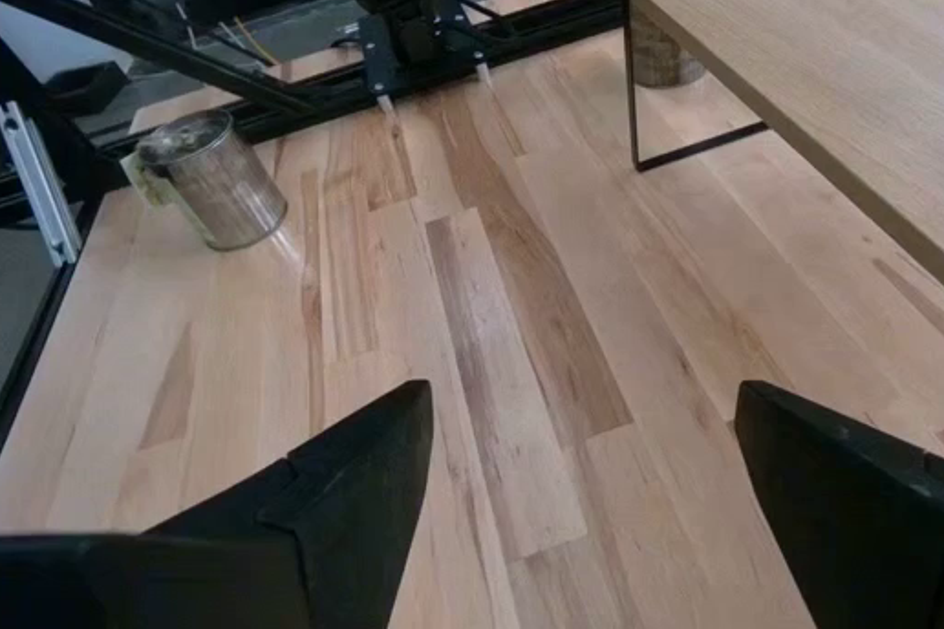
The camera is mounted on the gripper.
the silver-grey metal jar how wide
Report lengths in centimetres.
=> 7.1
How far is the silver-grey metal jar from me, looking through this camera? Report lengths in centimetres.
=> 46.5
